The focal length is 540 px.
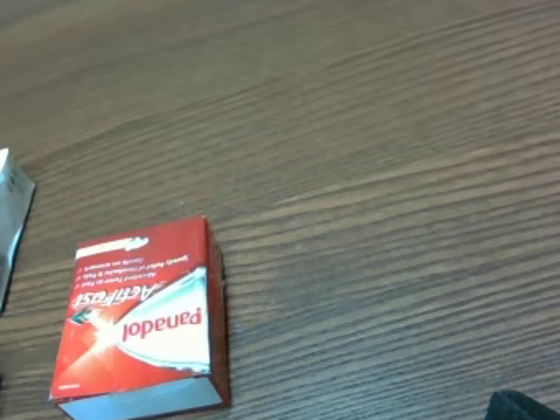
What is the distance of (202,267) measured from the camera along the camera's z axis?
0.785 ft

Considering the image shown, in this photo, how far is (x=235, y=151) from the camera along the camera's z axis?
341 mm

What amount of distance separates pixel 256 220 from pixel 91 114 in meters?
0.185

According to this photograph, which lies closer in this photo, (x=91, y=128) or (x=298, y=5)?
(x=91, y=128)

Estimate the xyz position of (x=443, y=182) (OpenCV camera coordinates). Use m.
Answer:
(0.085, -0.014, 0.294)

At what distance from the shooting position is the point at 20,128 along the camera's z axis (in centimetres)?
40.8

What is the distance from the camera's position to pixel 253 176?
12.71 inches

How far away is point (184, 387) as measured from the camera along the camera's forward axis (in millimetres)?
210

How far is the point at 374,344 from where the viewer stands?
0.238 m

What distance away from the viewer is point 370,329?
0.243 m

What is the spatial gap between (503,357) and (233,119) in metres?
0.220

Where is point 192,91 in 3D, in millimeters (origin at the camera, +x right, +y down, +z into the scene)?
(-66, -88, 396)

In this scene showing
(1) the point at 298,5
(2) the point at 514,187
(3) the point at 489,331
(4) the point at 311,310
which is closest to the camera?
(3) the point at 489,331

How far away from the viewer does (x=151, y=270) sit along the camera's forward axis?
244 millimetres

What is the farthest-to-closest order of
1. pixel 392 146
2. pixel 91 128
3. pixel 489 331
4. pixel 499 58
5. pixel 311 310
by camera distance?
1. pixel 91 128
2. pixel 499 58
3. pixel 392 146
4. pixel 311 310
5. pixel 489 331

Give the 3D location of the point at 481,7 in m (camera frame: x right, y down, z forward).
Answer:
(0.140, -0.142, 0.398)

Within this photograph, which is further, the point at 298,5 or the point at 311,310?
the point at 298,5

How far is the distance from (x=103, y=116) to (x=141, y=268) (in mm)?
193

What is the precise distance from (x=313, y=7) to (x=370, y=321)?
0.294 m

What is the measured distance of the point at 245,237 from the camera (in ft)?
0.955

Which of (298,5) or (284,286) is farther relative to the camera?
(298,5)

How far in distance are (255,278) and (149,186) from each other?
105mm

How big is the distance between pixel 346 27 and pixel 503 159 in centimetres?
17.7
